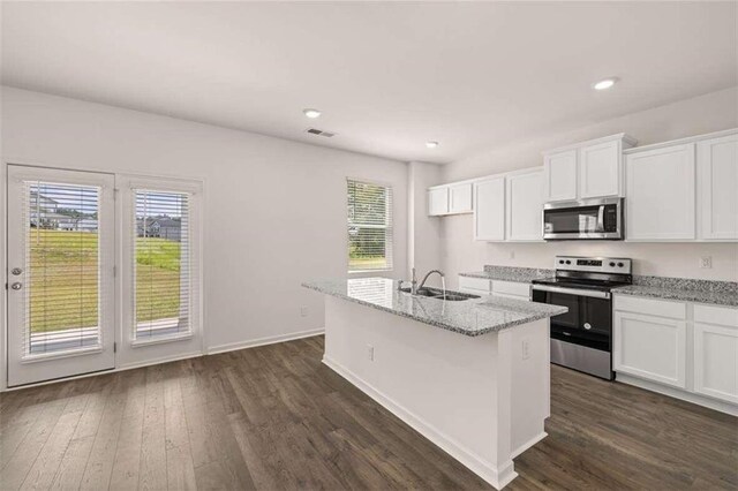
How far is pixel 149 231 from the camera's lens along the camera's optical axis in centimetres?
369

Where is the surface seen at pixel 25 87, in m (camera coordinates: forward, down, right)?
(3.05, -1.46, -3.15)

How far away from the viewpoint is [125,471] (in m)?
1.99

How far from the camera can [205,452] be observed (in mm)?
2166

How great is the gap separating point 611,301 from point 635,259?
0.78m

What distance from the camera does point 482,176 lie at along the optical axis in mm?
5160

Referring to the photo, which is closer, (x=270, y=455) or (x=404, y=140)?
(x=270, y=455)

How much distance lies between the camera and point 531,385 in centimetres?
219

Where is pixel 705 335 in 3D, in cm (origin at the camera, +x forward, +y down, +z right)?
(268, 73, 271)

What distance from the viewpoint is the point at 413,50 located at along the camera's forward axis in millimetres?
2430

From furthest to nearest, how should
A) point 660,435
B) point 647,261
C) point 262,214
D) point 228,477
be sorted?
point 262,214
point 647,261
point 660,435
point 228,477

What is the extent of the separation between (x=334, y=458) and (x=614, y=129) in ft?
14.2

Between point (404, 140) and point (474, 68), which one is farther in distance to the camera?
point (404, 140)

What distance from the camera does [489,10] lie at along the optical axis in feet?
6.63

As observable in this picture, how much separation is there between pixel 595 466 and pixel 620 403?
1.06m

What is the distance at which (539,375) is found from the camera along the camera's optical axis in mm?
2254

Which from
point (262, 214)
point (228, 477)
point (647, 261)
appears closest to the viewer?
point (228, 477)

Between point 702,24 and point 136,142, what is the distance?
4.91 m

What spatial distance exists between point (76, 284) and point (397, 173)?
4.48m

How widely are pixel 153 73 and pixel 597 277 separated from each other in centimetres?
485

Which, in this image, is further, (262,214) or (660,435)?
(262,214)

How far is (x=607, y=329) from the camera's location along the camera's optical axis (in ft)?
10.6

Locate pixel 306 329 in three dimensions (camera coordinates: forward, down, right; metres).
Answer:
(4.75, 1.20, -0.90)
